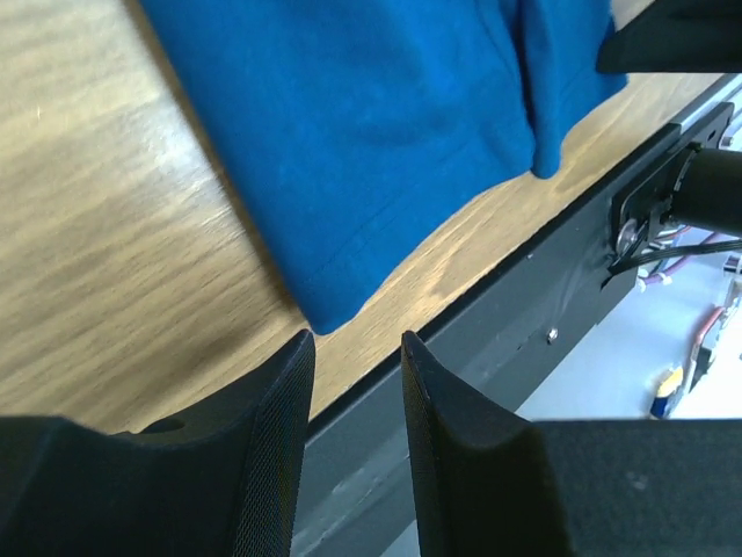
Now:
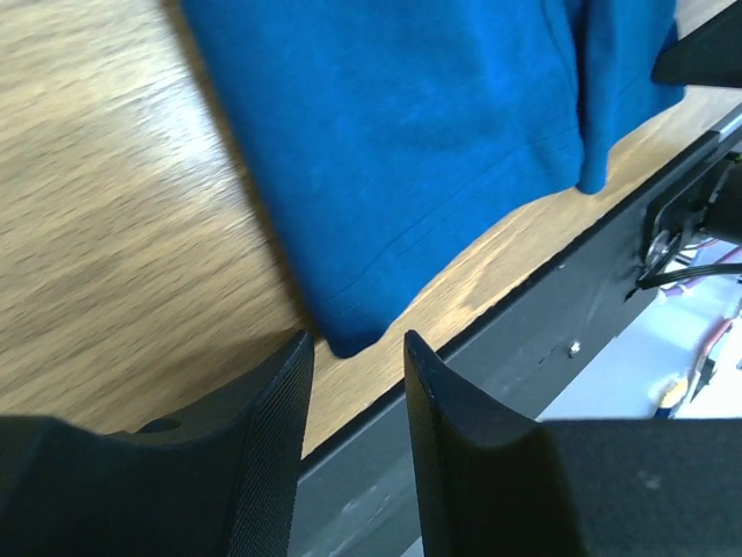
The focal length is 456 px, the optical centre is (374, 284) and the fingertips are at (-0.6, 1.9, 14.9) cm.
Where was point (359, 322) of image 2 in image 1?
[333, 302]
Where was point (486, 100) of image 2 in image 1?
[433, 100]
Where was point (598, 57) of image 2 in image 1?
[536, 55]
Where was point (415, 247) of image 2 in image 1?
[382, 233]
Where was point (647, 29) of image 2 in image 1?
[586, 25]
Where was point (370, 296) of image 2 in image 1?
[342, 277]
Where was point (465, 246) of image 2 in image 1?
[429, 233]
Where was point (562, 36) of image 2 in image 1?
[501, 39]
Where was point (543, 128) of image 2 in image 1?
[492, 121]
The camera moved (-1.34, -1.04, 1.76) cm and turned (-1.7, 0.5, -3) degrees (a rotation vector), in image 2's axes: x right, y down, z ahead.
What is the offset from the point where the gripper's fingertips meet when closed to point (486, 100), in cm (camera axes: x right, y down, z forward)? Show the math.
In image 1: (433, 100)
Lens distortion: small
Corrected for the turn = (433, 100) rotated by (1.7, -0.5, 3) degrees = (440, 88)
Parallax in x = 440 - 486 = -46 px
Pixels from centre = 440 - 374 = 66 px
Depth = (focal length · move right - pixels from centre · move ahead) / parallax = (456 · (-1.34) - 66 · 1.76) / (-46) = (-611.04 - 116.16) / (-46) = -727.2 / (-46) = 15.8 cm
Right of the camera = (x - centre x) · depth / focal length = (486 - 374) · 15.8 / 456 = 3.9 cm
Down from the camera = (y - centre y) · depth / focal length = (100 - 284) · 15.8 / 456 = -6.4 cm
Offset = (right, down, depth) - fingertips = (3.9, -6.4, 15.8) - (-0.6, 1.9, 14.9) = (4.5, -8.3, 0.9) cm
Between the fingers? no
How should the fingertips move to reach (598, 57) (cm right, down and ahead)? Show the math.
In image 1: (536, 55)
Lens distortion: small
Corrected for the turn = (536, 55) rotated by (1.7, -0.5, 3) degrees = (546, 47)
Parallax in x = 546 - 598 = -52 px
Pixels from centre = 546 - 374 = 172 px
Depth = (focal length · move right - pixels from centre · move ahead) / parallax = (456 · (-1.34) - 172 · 1.76) / (-52) = (-611.04 - 302.72) / (-52) = -913.76 / (-52) = 17.6 cm
Right of the camera ≈ 8.8 cm
Down from the camera ≈ -8.9 cm
Offset = (right, down, depth) - fingertips = (8.8, -8.9, 17.6) - (-0.6, 1.9, 14.9) = (9.4, -10.8, 2.7) cm
Between the fingers? no
